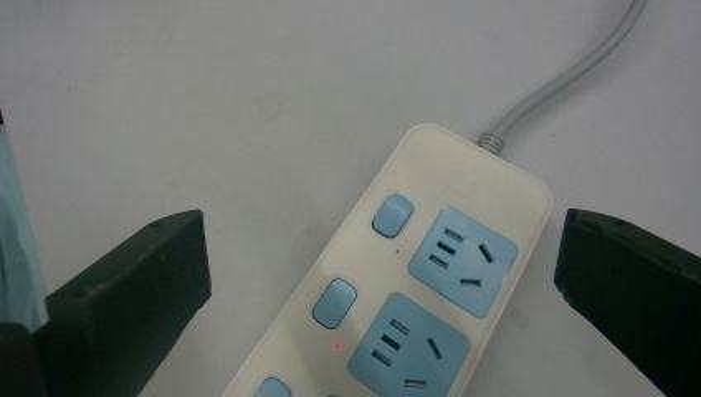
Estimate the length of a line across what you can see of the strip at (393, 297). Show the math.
Actual span ≈ 6.9 cm
Edges: (324, 248), (478, 357)
Apparent span = √((478 - 324)² + (357 - 248)²) = 189 px
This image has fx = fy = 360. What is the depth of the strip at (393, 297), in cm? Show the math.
Depth = focal length · actual span / apparent span = 360 · 6.9 / 189 = 13.1 cm
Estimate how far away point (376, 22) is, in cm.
22.5
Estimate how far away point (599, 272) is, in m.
0.077
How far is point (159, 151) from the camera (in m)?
0.195
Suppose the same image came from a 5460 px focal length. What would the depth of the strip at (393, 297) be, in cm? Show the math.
Depth = focal length · actual span / apparent span = 5460 · 6.9 / 189 = 199.3 cm
